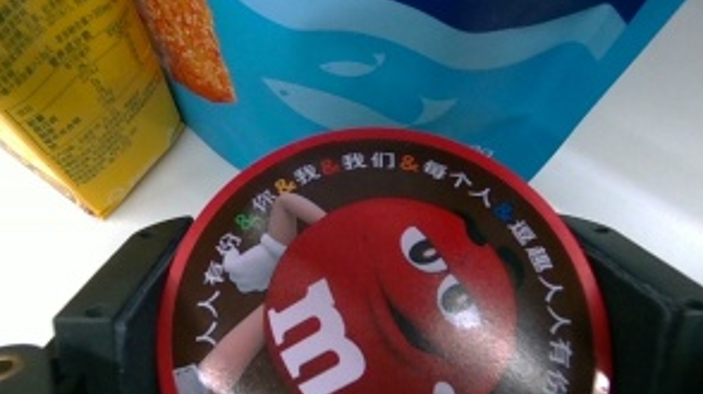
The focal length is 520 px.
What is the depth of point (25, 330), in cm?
14.8
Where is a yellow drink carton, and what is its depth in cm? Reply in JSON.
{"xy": [8, 58], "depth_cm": 9.9}
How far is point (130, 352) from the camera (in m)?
0.067
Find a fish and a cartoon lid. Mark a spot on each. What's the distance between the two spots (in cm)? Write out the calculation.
Fish: at (441, 34), depth: about 8.9 cm
Cartoon lid: at (381, 321), depth: about 7.5 cm
Gap across the image: about 4.8 cm
Depth gap = 8.9 - 7.5 = 1.4 cm
Straight-line distance = sqrt(gap across the image^2 + depth gap^2) = sqrt(4.8^2 + 1.4^2) = 5.0 cm
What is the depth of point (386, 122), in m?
0.117
